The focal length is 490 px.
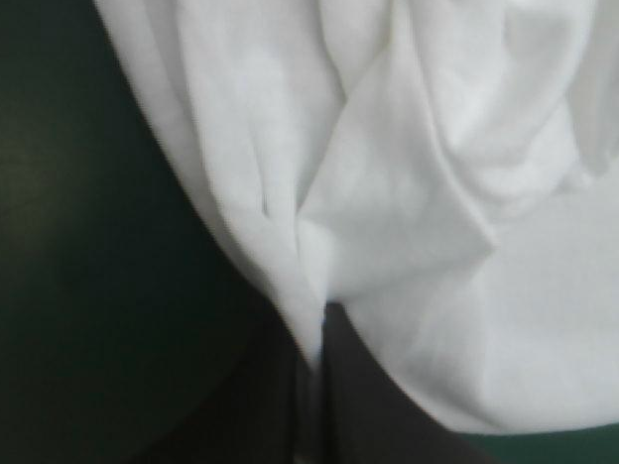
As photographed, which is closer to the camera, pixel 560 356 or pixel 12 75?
pixel 12 75

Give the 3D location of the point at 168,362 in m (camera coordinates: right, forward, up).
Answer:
(-0.035, 0.122, -0.032)

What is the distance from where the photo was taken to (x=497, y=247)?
110 mm

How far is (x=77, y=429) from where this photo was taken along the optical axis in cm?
12.7

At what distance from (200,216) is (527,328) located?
0.270 feet

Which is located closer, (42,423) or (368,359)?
(368,359)

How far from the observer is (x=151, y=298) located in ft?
0.374

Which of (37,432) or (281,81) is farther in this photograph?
(37,432)

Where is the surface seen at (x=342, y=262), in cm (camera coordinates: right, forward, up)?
(0.7, 10.6, -0.6)

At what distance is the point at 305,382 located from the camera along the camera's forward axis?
0.109 meters

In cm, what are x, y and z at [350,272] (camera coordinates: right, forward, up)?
(0.9, 10.7, -0.9)

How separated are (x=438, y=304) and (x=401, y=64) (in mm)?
54

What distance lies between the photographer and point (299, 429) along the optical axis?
0.109 meters

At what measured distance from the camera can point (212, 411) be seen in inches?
2.91

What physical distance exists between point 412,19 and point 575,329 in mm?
86

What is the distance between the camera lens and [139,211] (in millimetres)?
106

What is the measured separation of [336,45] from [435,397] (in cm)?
8.6

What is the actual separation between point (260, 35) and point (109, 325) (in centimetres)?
7.5

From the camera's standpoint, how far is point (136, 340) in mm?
119

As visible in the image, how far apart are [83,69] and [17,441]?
0.095 meters

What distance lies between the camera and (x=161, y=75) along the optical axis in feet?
0.302
